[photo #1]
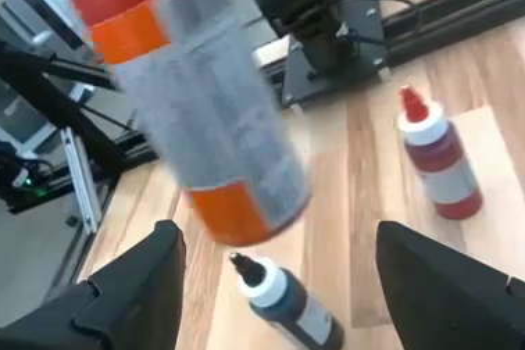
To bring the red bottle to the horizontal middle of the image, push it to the left.
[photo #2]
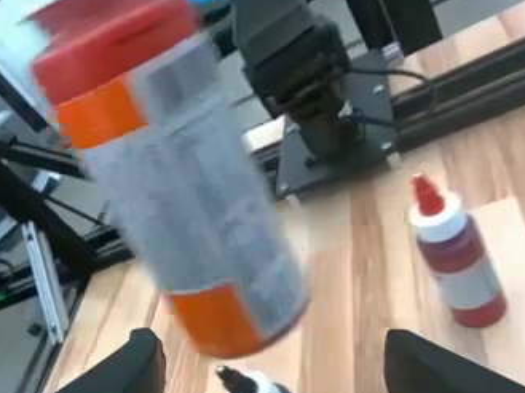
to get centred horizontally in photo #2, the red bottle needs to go left.
